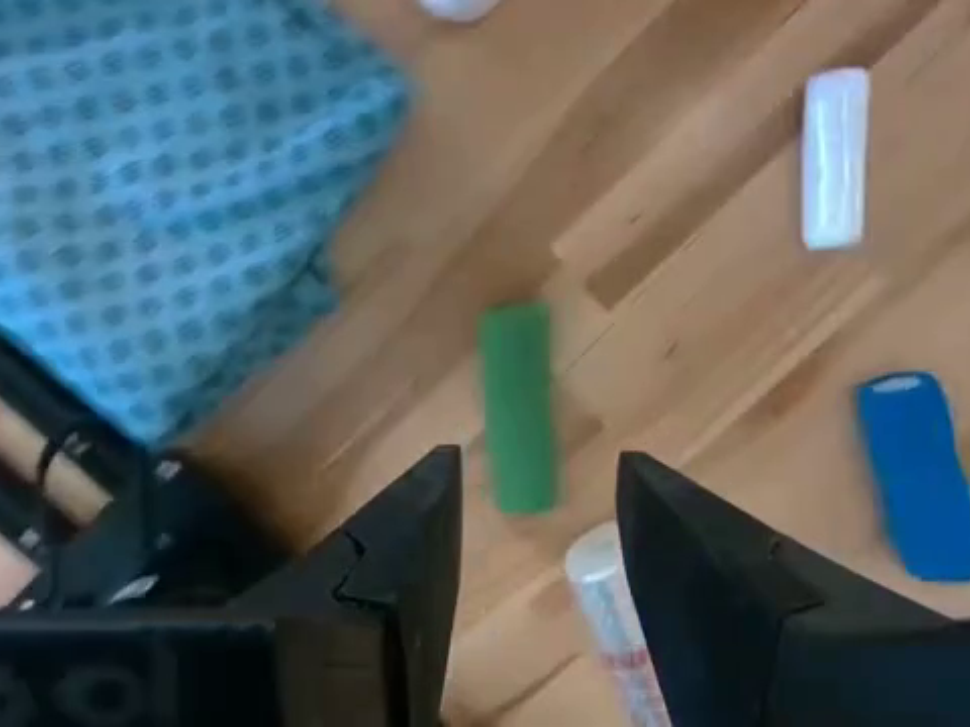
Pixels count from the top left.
### Reading the picture like a line of English text, which of the green woven roll or the white tube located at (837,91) would you reach last?
the white tube

### If the green woven roll and the white tube were swept rightward together in the camera's view, which of the green woven roll or the white tube would be at the back, liable to be bumped from behind?
the green woven roll

